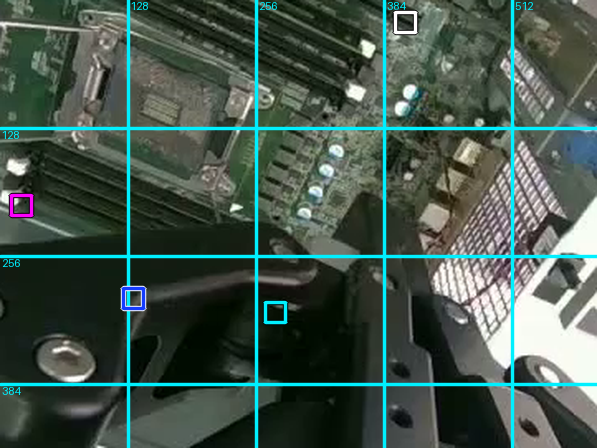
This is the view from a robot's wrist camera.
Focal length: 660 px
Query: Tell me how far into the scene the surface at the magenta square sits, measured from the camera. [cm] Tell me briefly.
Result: 38.5 centimetres.
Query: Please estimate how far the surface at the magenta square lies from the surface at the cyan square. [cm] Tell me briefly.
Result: My estimate is 31.5 centimetres.
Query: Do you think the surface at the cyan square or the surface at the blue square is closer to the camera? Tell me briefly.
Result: Closer: the surface at the blue square
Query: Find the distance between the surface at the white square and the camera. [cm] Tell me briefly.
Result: About 31.8 centimetres from the camera.
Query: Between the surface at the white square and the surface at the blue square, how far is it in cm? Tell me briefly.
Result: Close to 26.6 centimetres.
